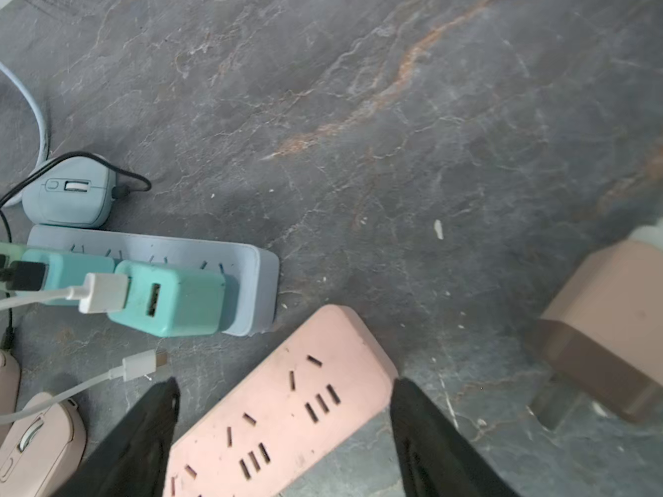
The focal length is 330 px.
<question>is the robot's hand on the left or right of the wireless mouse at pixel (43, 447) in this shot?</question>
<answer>Right</answer>
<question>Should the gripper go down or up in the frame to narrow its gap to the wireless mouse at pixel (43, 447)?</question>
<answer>Down</answer>
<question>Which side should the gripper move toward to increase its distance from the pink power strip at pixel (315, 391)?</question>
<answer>Left</answer>
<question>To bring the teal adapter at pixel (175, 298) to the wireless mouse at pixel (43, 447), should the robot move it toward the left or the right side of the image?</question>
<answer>Left</answer>
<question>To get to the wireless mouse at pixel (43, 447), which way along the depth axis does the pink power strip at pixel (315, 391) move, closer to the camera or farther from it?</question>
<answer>Farther</answer>
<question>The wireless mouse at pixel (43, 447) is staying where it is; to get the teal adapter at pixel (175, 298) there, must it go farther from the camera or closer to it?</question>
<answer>Farther</answer>
